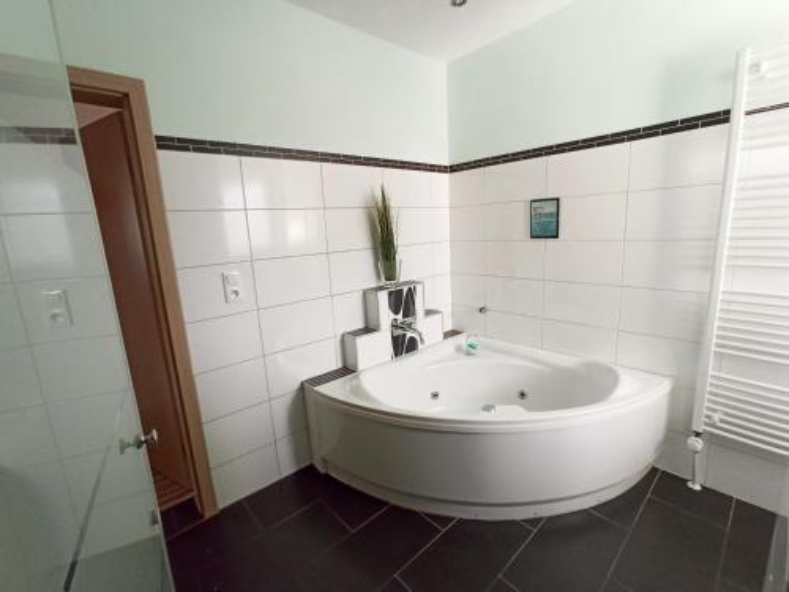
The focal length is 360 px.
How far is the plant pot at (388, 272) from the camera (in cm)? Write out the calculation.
Endpoints: (391, 260), (391, 282)
True size ≈ 14.7 cm
Size in the image = 282 - 260 = 22 px
Depth = focal length · true size / size in the image = 360 · 14.7 / 22 = 240.5 cm
